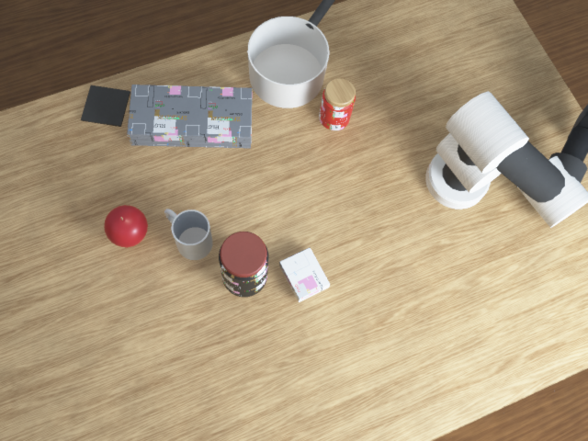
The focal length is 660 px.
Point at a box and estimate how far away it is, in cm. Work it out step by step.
Location: (190, 116)
Edge pixels: (129, 114), (251, 117)
Size in pixels = √((251 − 129)² + (117 − 114)²) = 122 px
Real size ≈ 24.9 cm
Distance = focal length × real size / size in pixels = 660 × 24.9 / 122 = 134.7 cm
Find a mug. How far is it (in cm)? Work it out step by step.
Location: (191, 232)
Edge pixels: (184, 211), (202, 259)
Size in pixels = √((202 − 184)² + (259 − 211)²) = 51 px
Real size ≈ 10.2 cm
Distance = focal length × real size / size in pixels = 660 × 10.2 / 51 = 132.0 cm
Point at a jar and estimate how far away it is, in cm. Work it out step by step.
Location: (337, 104)
Edge pixels: (322, 100), (352, 108)
Size in pixels = √((352 − 322)² + (108 − 100)²) = 31 px
Real size ≈ 6.3 cm
Distance = focal length × real size / size in pixels = 660 × 6.3 / 31 = 134.1 cm
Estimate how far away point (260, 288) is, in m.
1.267
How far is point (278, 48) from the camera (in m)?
1.485
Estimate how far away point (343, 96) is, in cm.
132.6
